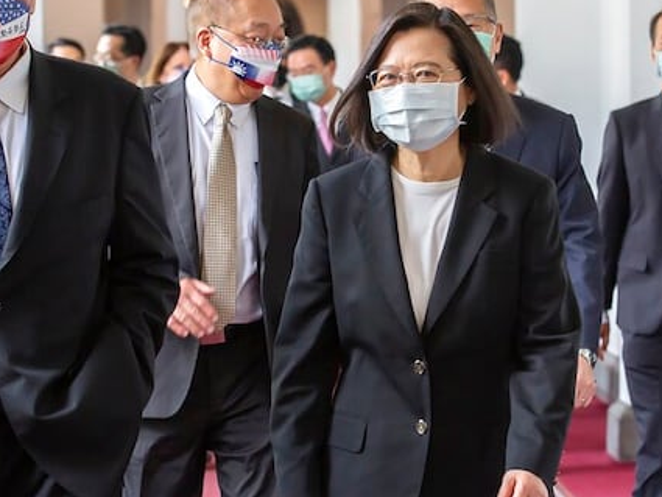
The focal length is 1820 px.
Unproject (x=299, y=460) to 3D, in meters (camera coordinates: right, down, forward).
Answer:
(-0.06, 0.40, 3.41)

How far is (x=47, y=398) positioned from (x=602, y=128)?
21.5 feet

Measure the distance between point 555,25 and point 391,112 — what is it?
20.4 ft

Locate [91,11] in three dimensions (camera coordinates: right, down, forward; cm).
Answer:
(-186, -184, 1404)

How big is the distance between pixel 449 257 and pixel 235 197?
4.62ft

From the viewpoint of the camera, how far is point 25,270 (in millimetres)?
3293

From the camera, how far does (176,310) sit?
4517 mm

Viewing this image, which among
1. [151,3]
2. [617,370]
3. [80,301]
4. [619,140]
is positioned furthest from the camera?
[151,3]

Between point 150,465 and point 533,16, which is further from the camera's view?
point 533,16

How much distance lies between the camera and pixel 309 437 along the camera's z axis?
11.2 feet

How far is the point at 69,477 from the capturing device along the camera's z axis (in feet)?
10.8

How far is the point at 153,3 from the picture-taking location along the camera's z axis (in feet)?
72.6

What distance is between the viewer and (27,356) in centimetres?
329

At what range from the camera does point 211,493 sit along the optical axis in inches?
319

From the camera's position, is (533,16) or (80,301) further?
(533,16)

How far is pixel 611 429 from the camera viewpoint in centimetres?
879

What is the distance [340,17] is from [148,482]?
31631 mm

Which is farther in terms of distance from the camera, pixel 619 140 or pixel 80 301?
pixel 619 140

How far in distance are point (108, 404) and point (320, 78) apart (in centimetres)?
633

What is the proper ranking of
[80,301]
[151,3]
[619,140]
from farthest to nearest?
[151,3], [619,140], [80,301]

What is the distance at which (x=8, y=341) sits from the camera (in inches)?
129

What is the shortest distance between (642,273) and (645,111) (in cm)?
59

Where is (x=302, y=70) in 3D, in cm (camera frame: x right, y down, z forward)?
(-15, -94, 958)
